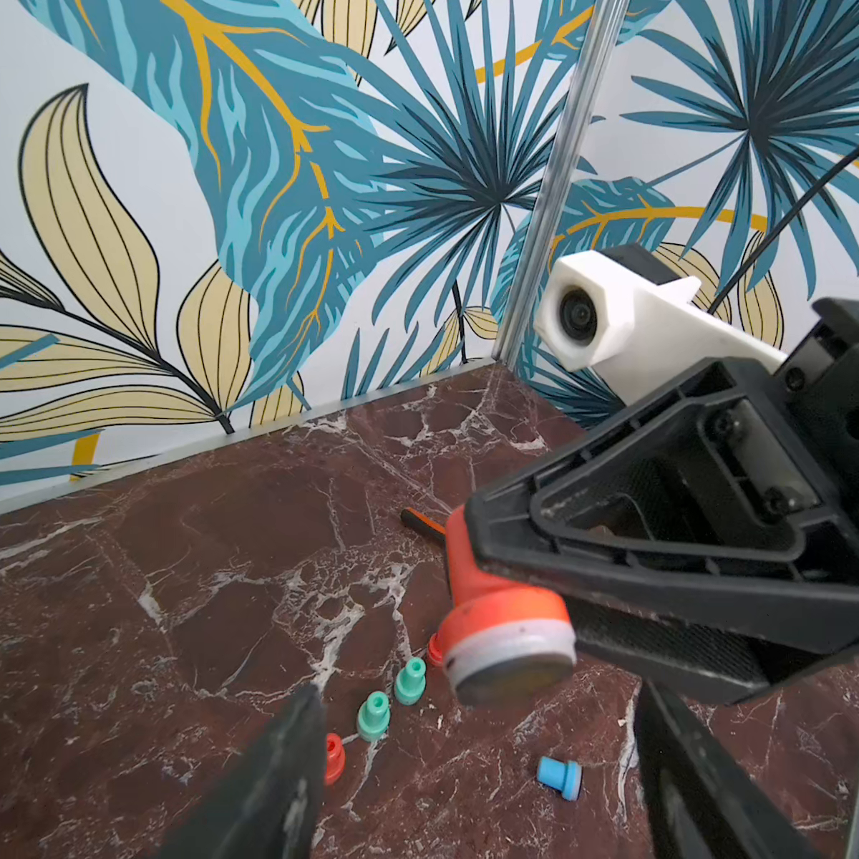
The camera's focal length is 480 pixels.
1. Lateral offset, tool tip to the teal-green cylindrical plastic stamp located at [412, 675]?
58 mm to the left, roughly.
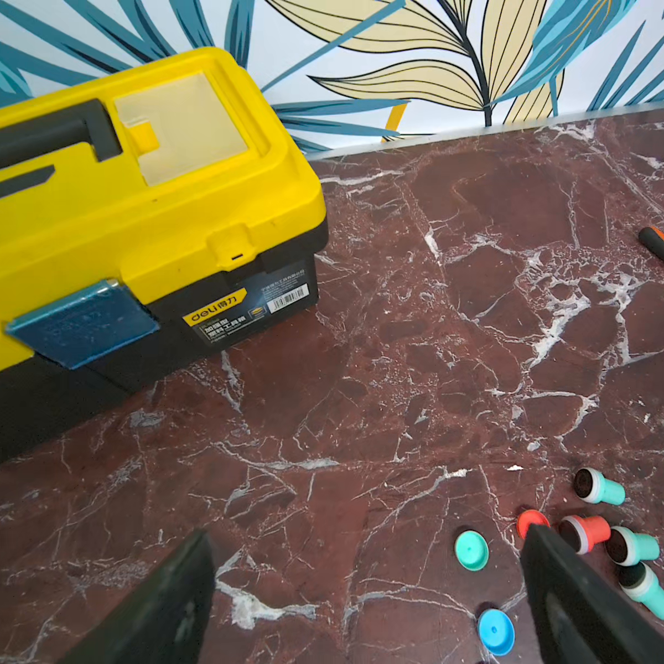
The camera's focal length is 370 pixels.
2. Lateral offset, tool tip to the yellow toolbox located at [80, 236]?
169 mm to the left, roughly.
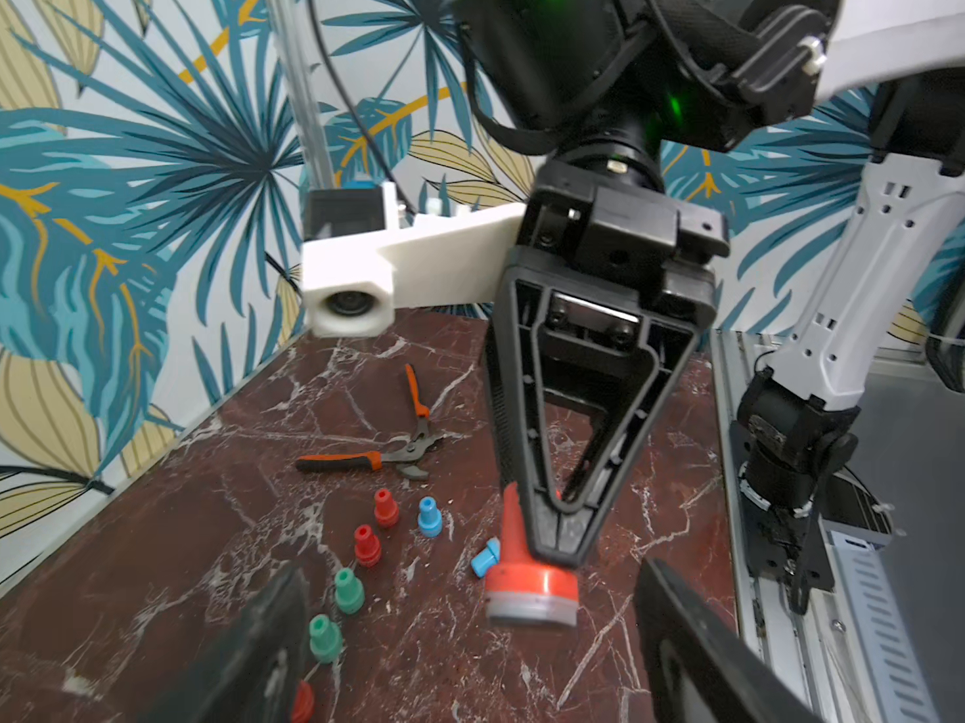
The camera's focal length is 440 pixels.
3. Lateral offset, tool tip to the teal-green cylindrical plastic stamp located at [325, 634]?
127 mm to the left, roughly.
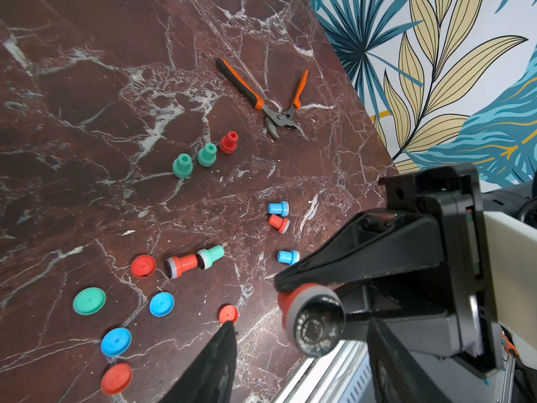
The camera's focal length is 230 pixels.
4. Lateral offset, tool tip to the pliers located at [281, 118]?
44 mm to the left, roughly.
